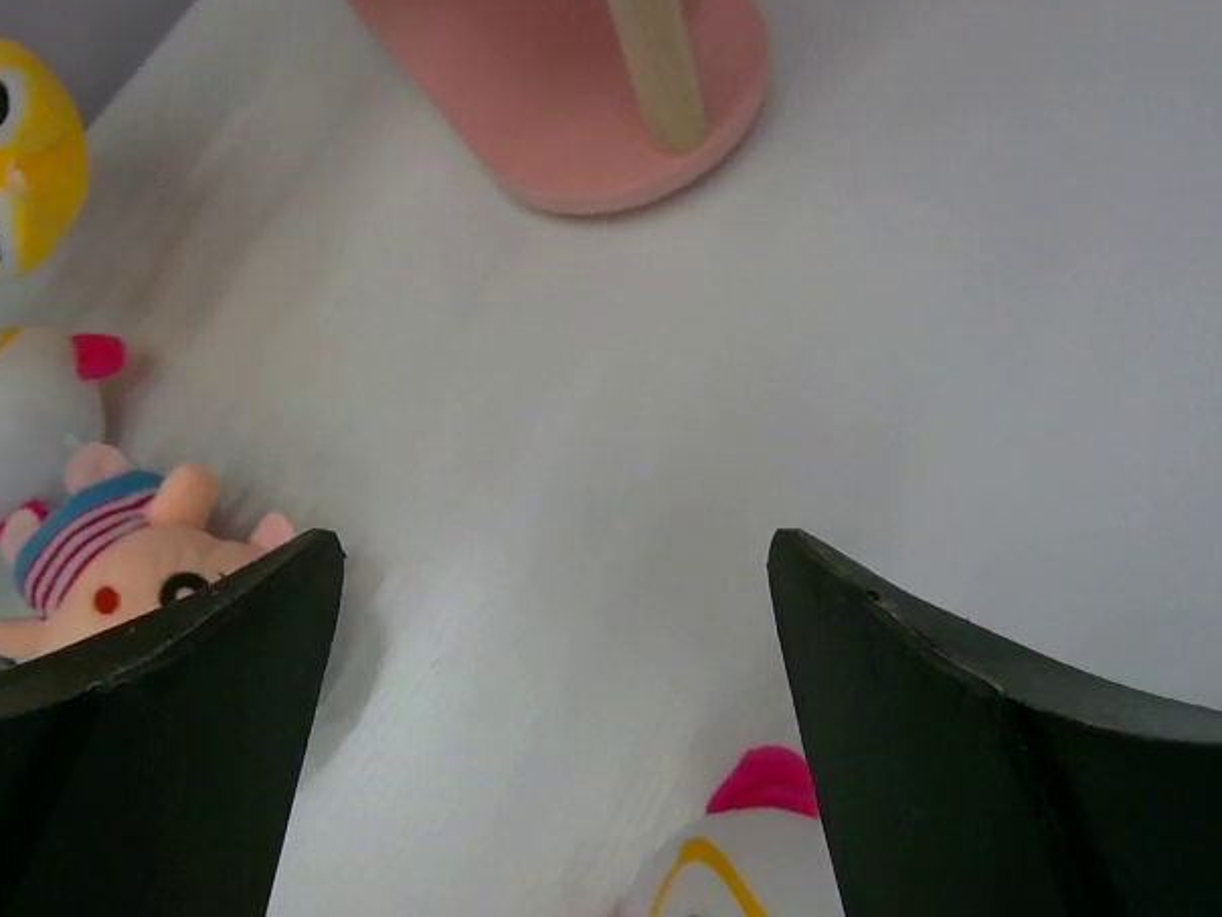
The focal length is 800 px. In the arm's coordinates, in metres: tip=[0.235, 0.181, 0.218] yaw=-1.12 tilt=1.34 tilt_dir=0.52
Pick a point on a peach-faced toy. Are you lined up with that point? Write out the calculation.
Peach-faced toy: pixel (126, 547)
Spot straight below the gripper: (708, 699)
Gap right in the image ≈ -0.240 m
Gap up in the image ≈ 0.063 m
Image right, in the arm's axes = (cos(yaw), sin(yaw)) = (cos(-1.12), sin(-1.12)) = (0.436, -0.900)
Image up, in the arm's axes = (-sin(yaw), cos(yaw)) = (0.900, 0.436)
Move = gap right × image right + gap up × image up = -0.240 × (0.436, -0.900) + 0.063 × (0.900, 0.436) = (-0.048, 0.243) m
Target = tip + move = (0.235, 0.181) + (-0.048, 0.243) = (0.187, 0.424) m
Length of the move = √((-0.048)² + 0.243²) = 0.248 m
Lined up (within 0.02 m)? 0.248 ≥ 0.02, so no
